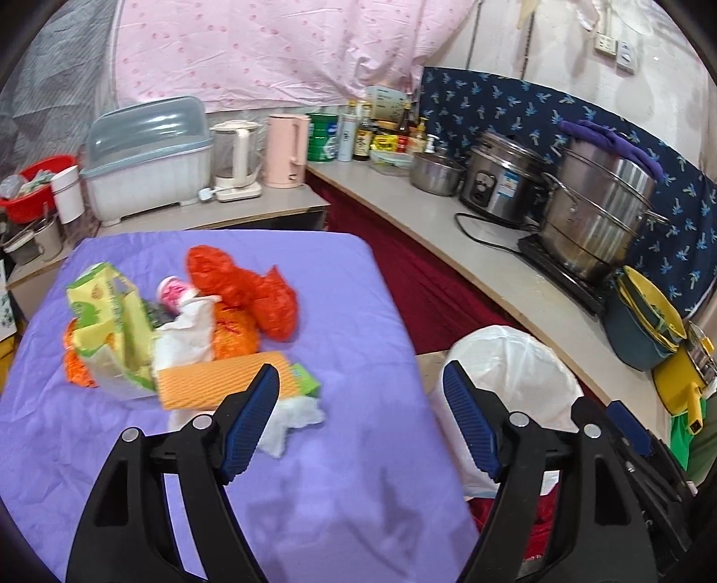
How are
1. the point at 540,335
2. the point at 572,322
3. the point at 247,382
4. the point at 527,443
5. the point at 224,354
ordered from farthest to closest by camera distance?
the point at 572,322 > the point at 540,335 > the point at 224,354 > the point at 247,382 > the point at 527,443

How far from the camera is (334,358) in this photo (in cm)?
34.3

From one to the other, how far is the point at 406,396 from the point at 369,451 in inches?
3.50

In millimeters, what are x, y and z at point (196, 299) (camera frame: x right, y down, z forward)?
(-160, 9, 235)

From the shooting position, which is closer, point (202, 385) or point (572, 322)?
point (202, 385)

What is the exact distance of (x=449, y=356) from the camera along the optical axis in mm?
337

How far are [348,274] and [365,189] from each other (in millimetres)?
382

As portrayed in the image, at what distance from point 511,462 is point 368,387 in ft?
0.904

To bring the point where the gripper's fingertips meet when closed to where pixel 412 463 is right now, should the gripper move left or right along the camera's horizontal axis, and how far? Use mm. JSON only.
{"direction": "right", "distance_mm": 57}

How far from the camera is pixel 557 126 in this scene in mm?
635

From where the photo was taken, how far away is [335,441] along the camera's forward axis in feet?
0.849

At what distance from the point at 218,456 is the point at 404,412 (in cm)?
27.7

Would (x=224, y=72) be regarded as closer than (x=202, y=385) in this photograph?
No

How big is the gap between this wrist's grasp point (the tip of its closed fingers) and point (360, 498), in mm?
186

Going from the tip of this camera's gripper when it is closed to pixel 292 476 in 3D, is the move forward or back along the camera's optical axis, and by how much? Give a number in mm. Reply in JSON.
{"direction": "forward", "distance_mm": 87}

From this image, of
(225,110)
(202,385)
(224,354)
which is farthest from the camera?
(225,110)

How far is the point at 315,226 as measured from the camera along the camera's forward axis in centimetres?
80.3

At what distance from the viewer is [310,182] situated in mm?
918

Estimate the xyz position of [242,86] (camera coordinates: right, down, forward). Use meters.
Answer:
(-0.392, -0.682, 0.669)

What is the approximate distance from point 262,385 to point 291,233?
1.643ft

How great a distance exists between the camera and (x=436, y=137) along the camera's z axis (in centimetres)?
105.8

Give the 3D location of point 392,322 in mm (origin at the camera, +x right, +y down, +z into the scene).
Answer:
(50, 48, 415)

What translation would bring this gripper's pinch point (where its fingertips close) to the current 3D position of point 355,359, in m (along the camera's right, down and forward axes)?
(-0.005, 0.054, 0.219)

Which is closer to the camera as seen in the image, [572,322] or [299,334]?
[299,334]

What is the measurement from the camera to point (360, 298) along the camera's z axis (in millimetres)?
444

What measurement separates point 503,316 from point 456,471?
32.0 cm

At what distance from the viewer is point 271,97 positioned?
2.511 ft
